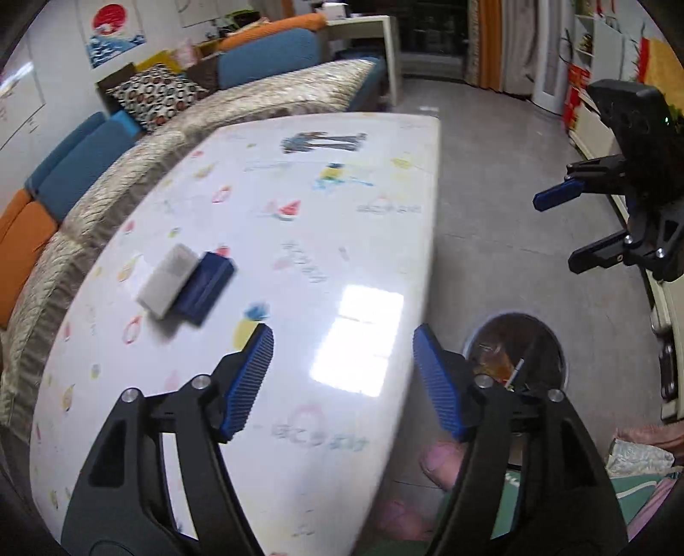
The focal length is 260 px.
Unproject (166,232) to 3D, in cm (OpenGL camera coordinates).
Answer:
(-33.3, 6.6, -41.0)

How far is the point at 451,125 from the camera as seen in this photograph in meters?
1.43

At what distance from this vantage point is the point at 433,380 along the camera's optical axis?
0.10m

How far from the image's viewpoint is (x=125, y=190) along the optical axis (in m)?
0.82

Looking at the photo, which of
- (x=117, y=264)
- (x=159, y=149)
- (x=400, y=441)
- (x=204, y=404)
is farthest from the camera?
(x=159, y=149)

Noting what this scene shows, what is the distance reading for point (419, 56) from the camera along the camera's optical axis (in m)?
2.81

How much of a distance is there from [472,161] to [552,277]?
0.73 m

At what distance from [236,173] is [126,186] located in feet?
2.73

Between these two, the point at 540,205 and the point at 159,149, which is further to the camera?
the point at 159,149

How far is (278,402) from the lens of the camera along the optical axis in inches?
8.58

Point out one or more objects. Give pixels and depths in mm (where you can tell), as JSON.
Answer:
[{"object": "sofa", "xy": [128, 146]}, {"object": "dark blue box", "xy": [205, 287], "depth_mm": 287}, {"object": "white box", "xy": [167, 278], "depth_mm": 266}, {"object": "white table", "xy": [299, 240], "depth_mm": 338}, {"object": "grey trash bin", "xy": [556, 342], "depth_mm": 375}]

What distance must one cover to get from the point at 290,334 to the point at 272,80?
1431 millimetres

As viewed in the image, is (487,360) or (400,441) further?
(400,441)

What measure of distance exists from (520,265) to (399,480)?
759mm

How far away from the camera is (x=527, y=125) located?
1427 mm

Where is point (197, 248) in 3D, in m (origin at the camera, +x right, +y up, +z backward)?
(-0.227, 0.030, -0.364)

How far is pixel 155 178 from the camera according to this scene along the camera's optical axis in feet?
3.15

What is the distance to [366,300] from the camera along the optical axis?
27.2 centimetres
